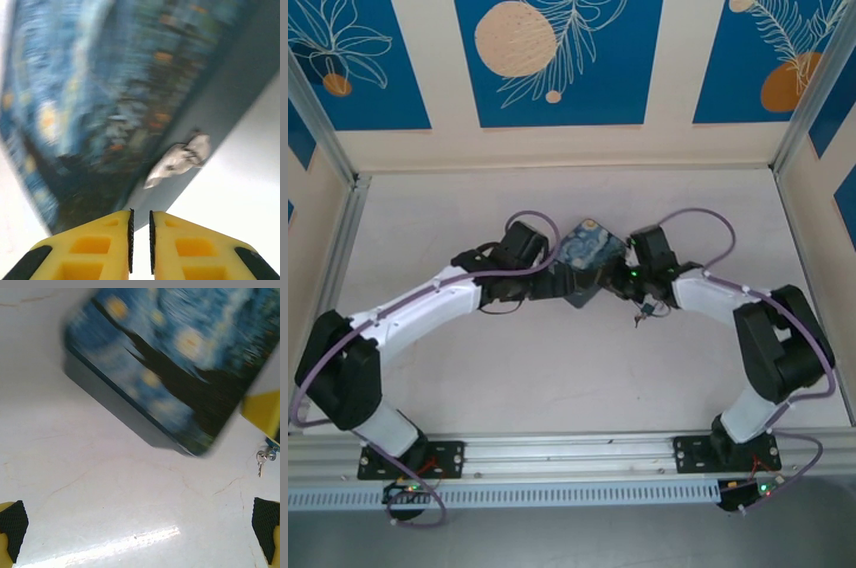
**Is the separation between the blue swirl-painted tin box at (181, 364) and the tool tip below 20 centimetres? True or false?**
True.

**Is the thin silvery key at (261, 462) located on the left relative to the gripper in this image? True or false?**
False.

**Compute the depth of the thin silvery key at (261, 462) in camera coordinates.**
Approx. 27.4 centimetres.

